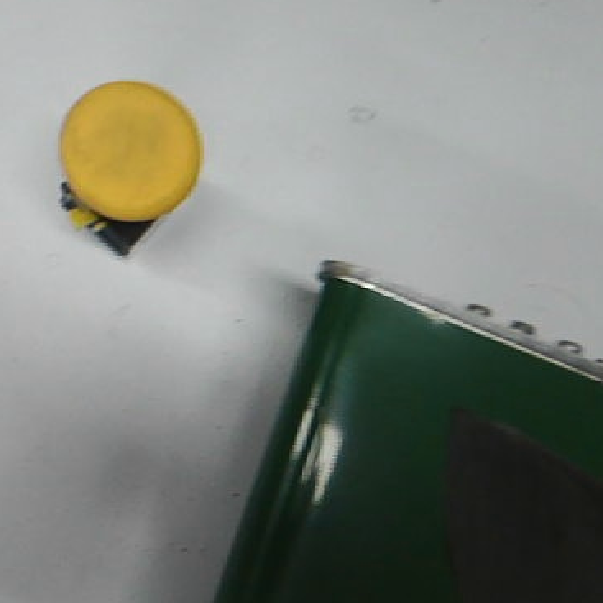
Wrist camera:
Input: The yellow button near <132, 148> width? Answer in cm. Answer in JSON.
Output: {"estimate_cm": 3.7}
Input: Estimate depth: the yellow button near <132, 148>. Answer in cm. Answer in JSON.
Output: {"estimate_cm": 21.6}
